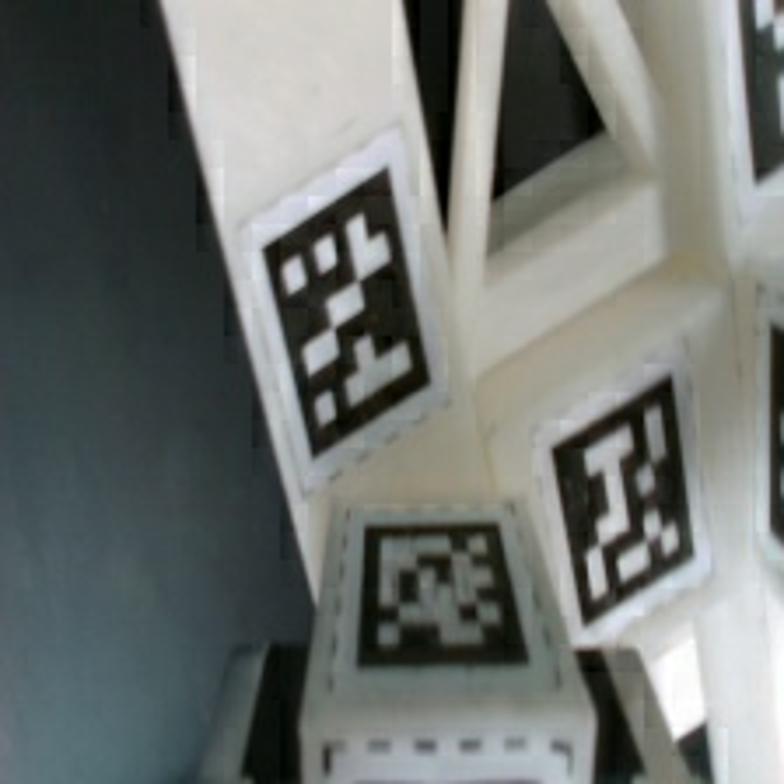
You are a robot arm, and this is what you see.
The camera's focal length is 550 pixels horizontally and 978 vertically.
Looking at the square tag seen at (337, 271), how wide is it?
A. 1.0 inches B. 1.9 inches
A.
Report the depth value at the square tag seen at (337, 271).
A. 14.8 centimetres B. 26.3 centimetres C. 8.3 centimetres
C.
